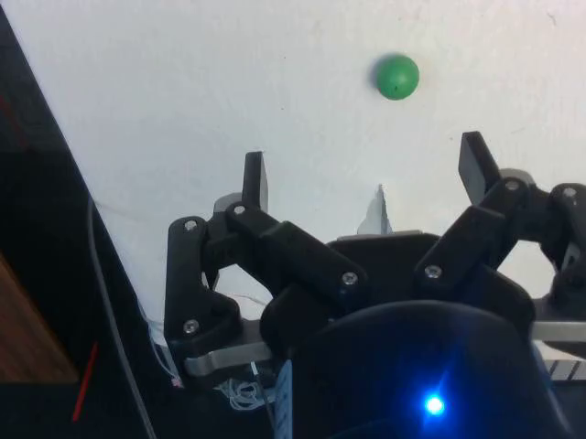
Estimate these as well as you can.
### open gripper how much for the green ball at pixel [396, 77]?
A) 6.1 centimeters
B) 4.2 centimeters
C) 2.8 centimeters
B) 4.2 centimeters

